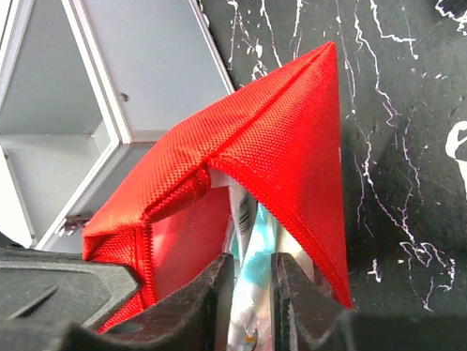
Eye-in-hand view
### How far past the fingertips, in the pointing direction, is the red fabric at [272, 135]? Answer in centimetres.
2.4

